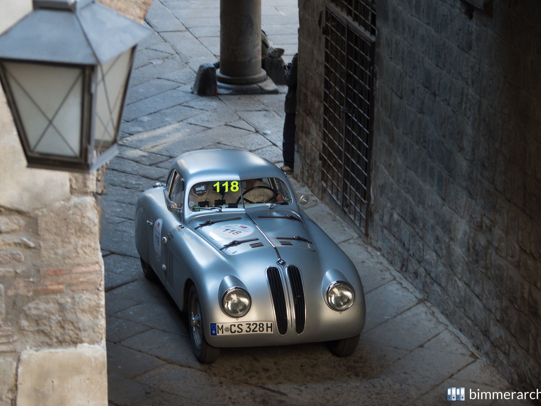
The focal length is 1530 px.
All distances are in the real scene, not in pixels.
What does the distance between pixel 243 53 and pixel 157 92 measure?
1.58m

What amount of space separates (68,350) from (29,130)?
2135 mm

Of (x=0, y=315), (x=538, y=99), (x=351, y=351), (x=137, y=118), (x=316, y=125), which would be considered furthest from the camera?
(x=137, y=118)

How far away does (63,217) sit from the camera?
20.2ft

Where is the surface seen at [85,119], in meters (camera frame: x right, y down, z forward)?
(-0.52, -0.23, 4.31)

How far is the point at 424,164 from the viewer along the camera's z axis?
13.6 metres

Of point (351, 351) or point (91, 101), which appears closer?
point (91, 101)

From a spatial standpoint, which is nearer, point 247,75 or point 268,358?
point 268,358

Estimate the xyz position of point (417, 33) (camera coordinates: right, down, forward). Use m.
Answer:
(1.30, -1.50, 13.57)

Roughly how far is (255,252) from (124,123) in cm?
1142

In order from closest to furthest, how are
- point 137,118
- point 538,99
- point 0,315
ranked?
point 0,315
point 538,99
point 137,118

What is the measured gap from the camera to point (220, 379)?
11522 mm

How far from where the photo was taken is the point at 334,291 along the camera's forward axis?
1145 cm

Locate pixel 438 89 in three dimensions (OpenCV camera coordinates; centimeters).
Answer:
(141, -96, 1287)

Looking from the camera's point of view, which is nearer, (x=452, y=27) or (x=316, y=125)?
(x=452, y=27)

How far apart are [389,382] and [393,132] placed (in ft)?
12.7

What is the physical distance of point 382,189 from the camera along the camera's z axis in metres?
15.5

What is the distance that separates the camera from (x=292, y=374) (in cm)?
1162

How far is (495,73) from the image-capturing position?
11124 millimetres

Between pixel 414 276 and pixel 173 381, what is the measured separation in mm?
3661

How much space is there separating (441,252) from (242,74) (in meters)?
13.1

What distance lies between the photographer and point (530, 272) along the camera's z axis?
35.0 ft

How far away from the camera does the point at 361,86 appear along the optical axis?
16442 millimetres
